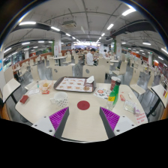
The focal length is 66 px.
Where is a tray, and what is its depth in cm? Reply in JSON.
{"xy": [73, 84], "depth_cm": 67.0}
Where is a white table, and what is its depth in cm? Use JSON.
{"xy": [75, 120], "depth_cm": 33.2}
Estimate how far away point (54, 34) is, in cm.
448.9
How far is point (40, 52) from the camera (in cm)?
562.9
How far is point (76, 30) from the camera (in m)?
4.37
